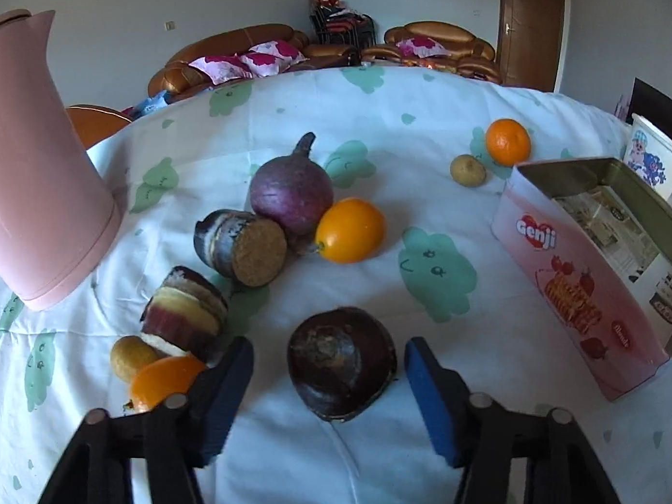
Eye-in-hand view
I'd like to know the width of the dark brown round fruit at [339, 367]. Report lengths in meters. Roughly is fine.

0.04 meters wide.

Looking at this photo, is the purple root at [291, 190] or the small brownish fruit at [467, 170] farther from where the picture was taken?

The small brownish fruit lies farther out.

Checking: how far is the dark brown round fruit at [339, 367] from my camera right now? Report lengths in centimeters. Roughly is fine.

About 10 centimeters.

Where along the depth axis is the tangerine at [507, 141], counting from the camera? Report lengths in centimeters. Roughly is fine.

The depth is 21 centimeters.

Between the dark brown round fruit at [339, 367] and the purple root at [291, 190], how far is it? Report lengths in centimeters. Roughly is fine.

About 9 centimeters.

